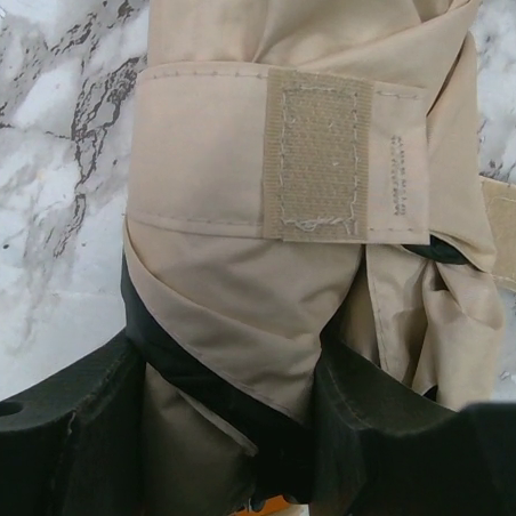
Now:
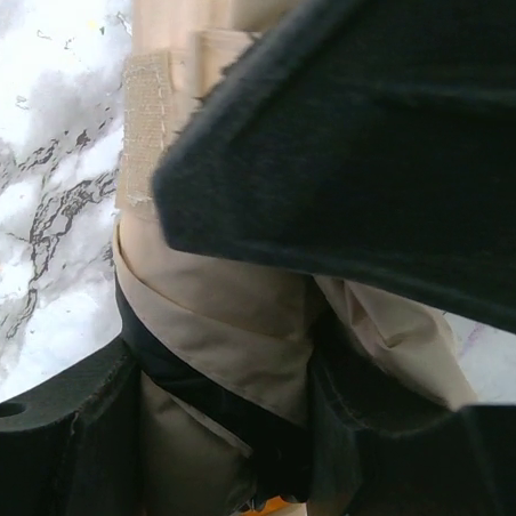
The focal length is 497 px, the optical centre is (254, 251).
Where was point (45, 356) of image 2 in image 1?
[100, 270]
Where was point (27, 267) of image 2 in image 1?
[72, 169]
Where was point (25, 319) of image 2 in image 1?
[74, 230]
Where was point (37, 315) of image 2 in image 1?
[87, 224]
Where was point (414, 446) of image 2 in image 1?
on the gripper
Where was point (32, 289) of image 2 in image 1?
[79, 194]
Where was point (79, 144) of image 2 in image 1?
[121, 16]
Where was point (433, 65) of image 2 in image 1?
moved
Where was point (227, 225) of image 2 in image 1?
moved
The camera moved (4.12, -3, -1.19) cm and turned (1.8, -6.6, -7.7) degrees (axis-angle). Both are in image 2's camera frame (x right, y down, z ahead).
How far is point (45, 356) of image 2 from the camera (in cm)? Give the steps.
Same point in image 1: (100, 270)
Lens distortion: small
Corrected for the turn = (100, 270) rotated by (-1.8, 6.6, 7.7) degrees = (158, 268)
Disparity in x = 158 - 45 = 113 px
Pixels from centre = 158 - 254 = -96 px
Depth = (focal length · move right - pixels from centre · move ahead) / disparity = (497 · 4.12 - (-96) · (-1.19)) / 113 = (2047.64 - 114.24) / 113 = 1933.4 / 113 = 17.1 cm
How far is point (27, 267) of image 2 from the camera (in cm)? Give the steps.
Same point in image 1: (72, 169)
Lens distortion: small
Corrected for the turn = (72, 169) rotated by (-1.8, 6.6, 7.7) degrees = (146, 168)
Disparity in x = 146 - 27 = 119 px
Pixels from centre = 146 - 254 = -108 px
Depth = (focal length · move right - pixels from centre · move ahead) / disparity = (497 · 4.12 - (-108) · (-1.19)) / 119 = (2047.64 - 128.52) / 119 = 1919.12 / 119 = 16.1 cm
